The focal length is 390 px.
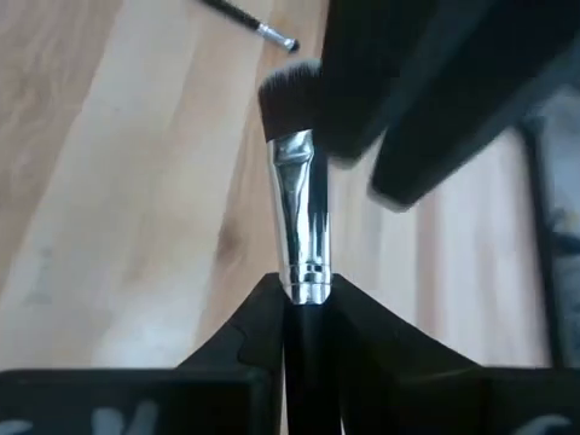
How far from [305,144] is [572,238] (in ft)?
1.734

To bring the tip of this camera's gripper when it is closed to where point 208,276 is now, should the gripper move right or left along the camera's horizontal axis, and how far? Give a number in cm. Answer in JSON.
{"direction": "left", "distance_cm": 4.7}

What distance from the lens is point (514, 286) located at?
1.418ft

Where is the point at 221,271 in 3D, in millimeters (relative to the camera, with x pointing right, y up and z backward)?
(-38, -29, -214)

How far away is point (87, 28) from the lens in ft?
0.652

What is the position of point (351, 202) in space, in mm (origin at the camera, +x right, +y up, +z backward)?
(45, 11, -296)

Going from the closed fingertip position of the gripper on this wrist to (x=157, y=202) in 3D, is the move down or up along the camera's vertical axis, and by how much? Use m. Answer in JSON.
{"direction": "up", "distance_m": 0.027}

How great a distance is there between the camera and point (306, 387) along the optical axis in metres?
0.082

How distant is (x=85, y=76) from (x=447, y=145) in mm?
180

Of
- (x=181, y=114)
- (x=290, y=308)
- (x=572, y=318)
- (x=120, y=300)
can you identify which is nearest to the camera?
(x=290, y=308)

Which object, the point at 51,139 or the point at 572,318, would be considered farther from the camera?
the point at 572,318

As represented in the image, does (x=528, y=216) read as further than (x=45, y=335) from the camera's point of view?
Yes

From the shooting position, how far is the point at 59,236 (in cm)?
16.7

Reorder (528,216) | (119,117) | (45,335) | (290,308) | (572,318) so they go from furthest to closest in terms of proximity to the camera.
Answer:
(528,216), (572,318), (119,117), (45,335), (290,308)

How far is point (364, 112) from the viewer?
0.082 meters

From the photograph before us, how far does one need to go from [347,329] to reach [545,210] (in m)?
0.521

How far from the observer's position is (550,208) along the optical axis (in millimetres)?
502

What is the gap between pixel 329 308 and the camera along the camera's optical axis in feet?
0.290

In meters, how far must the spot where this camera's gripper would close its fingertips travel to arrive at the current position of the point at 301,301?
0.025

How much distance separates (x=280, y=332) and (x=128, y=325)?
0.421 feet

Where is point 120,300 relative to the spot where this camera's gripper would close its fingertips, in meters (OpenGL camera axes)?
(-0.082, -0.019, -0.067)

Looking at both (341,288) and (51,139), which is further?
(51,139)

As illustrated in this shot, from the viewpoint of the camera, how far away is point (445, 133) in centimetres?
8.9

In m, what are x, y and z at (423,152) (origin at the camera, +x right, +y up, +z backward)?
(0.030, 0.015, -0.092)

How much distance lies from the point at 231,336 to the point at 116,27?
206 mm

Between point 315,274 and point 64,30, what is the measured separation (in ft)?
0.625

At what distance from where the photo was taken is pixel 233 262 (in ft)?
0.721
